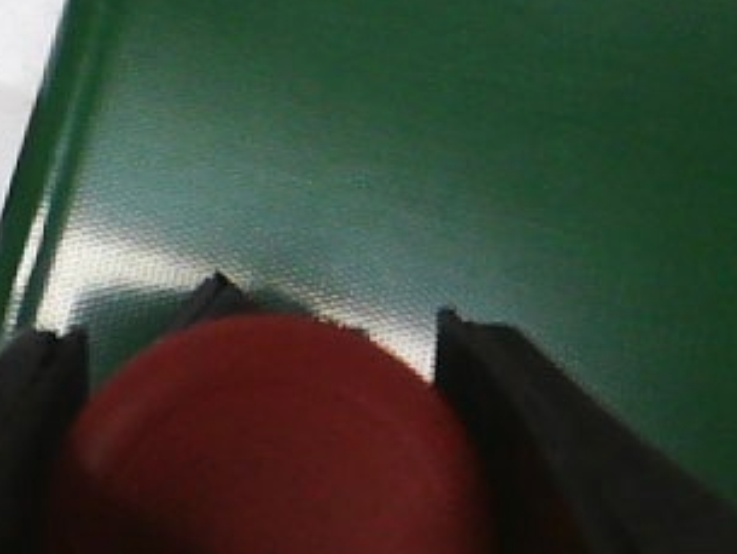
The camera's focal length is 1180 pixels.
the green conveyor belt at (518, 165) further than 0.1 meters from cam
yes
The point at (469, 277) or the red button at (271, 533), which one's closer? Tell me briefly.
The red button at (271, 533) is closest.
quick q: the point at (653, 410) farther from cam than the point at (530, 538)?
yes
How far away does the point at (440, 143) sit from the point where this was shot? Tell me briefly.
The depth is 0.183 meters.
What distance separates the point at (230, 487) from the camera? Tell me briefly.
Close to 0.101 meters.
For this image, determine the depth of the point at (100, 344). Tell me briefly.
That's 0.176 meters.
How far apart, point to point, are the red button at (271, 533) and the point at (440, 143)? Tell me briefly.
Looks like 0.094 meters.
